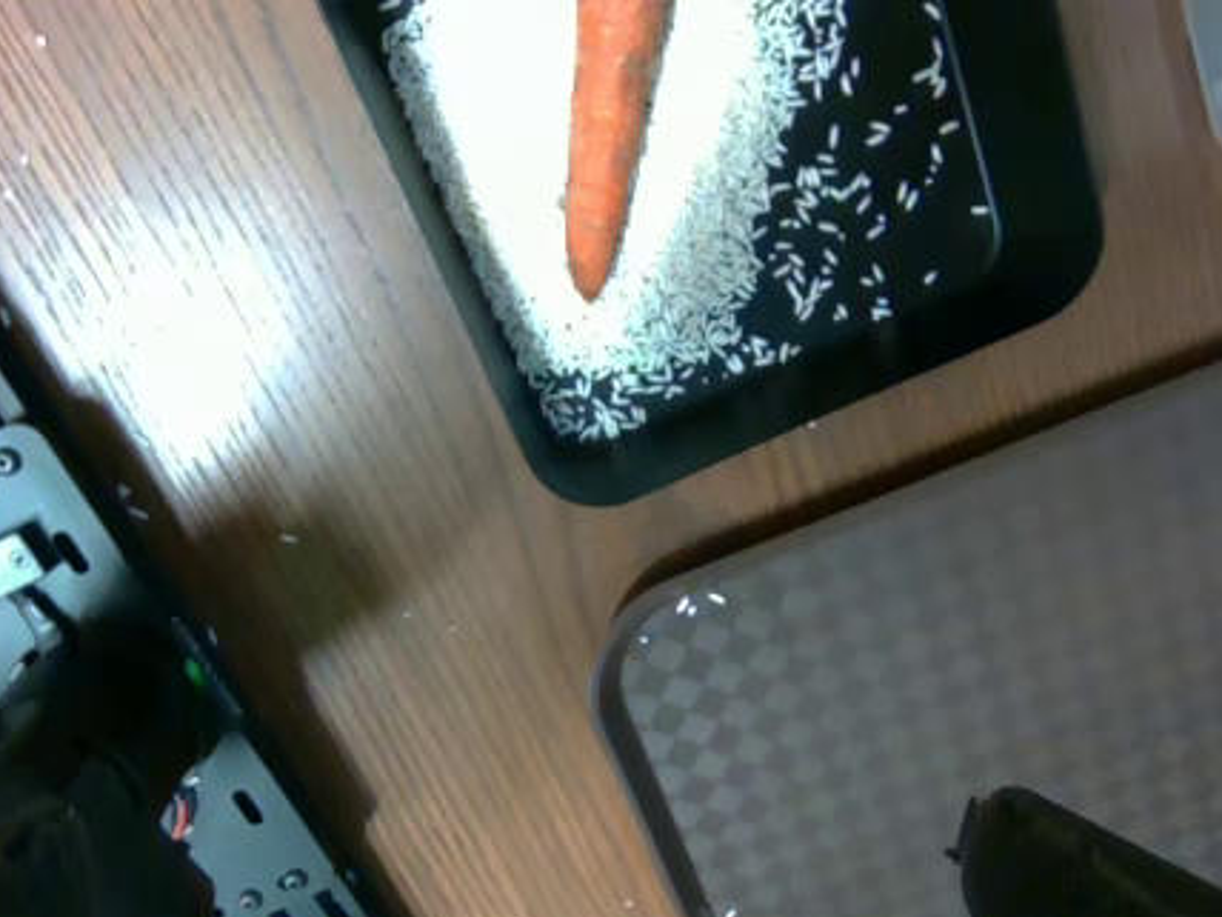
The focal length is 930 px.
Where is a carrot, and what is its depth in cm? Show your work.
Position in the image: (606, 129)
Opposite edges: (570, 147), (642, 152)
Size in pixels = √((642 - 570)² + (152 - 147)²) = 72 px
Physical size ≈ 2.2 cm
Distance from the camera = focal length × physical size / size in pixels = 930 × 2.2 / 72 = 28.4 cm
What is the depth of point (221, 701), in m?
0.327
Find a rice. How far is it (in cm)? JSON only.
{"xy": [729, 201], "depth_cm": 30.2}
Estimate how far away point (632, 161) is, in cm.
28.5
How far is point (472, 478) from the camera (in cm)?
33.1
